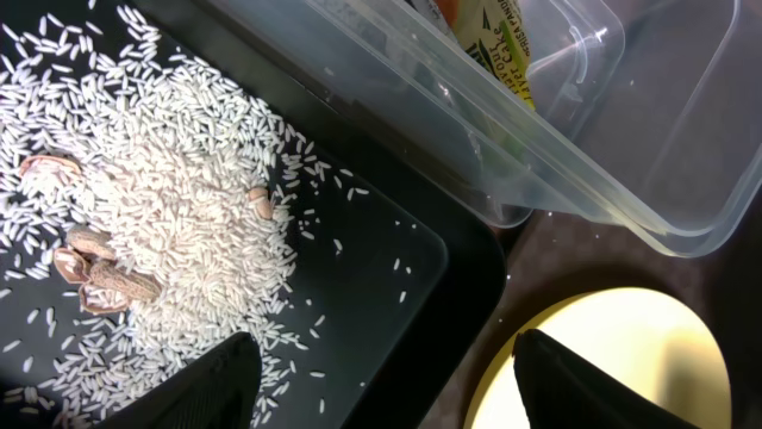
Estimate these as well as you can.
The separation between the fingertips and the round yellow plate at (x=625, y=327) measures 21.0 centimetres.
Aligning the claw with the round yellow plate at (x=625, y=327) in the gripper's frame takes 15.0 centimetres right and 9.4 centimetres down.
